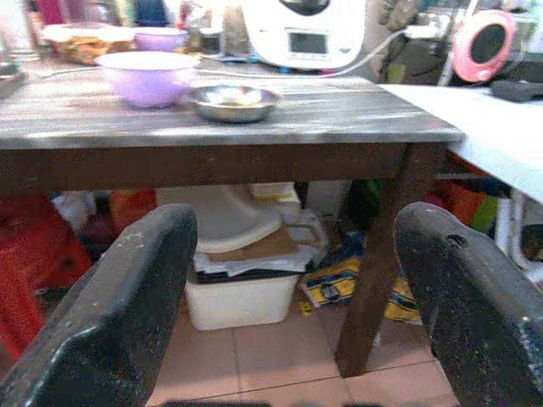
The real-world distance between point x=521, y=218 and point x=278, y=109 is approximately 43.2 cm.
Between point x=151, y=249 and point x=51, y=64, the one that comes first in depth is point x=151, y=249.
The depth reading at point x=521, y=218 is 55.3 cm.
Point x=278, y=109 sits 54.9 cm from the camera.
